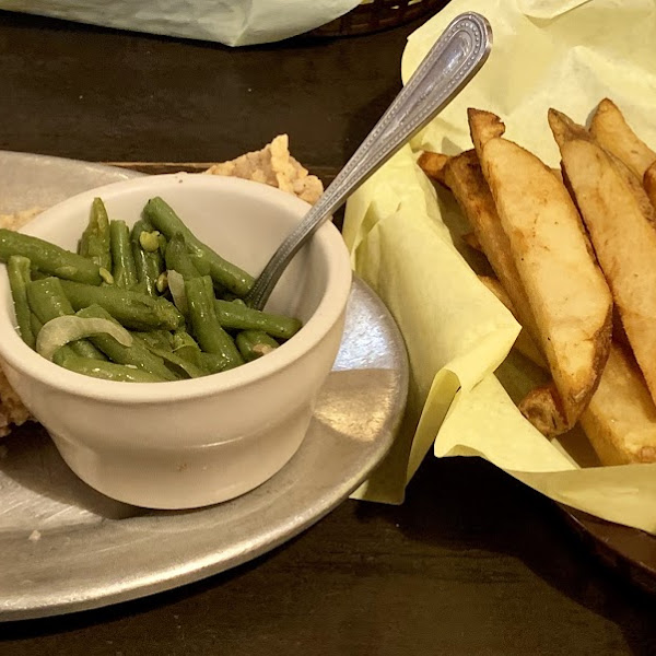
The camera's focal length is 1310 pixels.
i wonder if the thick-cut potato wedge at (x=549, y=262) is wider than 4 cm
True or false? false
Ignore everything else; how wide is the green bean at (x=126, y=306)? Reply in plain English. About 1.0 cm.
